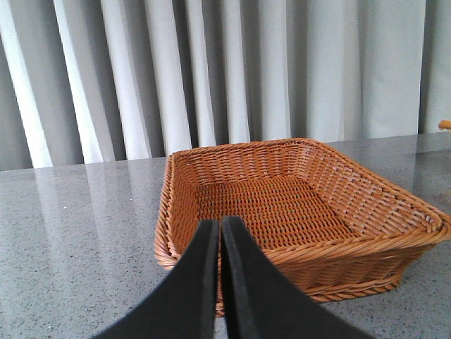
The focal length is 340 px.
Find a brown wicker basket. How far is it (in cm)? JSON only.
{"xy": [338, 258], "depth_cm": 25.1}
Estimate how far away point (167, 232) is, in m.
0.292
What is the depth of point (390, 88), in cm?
75.5
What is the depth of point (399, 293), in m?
0.297
